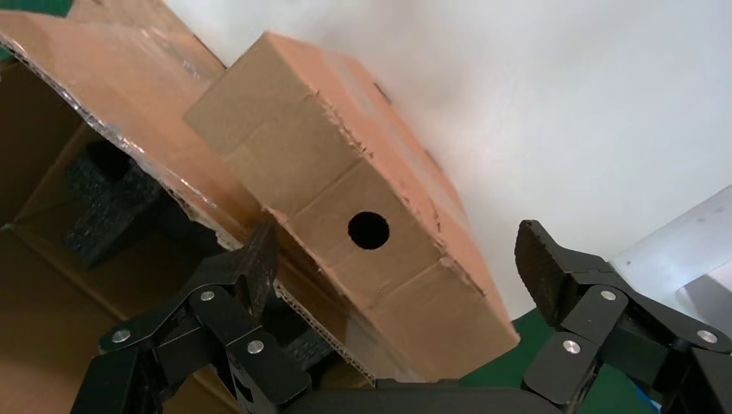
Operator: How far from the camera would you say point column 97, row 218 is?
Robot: about 40.7cm
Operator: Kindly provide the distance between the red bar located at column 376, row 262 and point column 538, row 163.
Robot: red bar not visible
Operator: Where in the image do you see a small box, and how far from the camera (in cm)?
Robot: column 362, row 208, 16.5cm
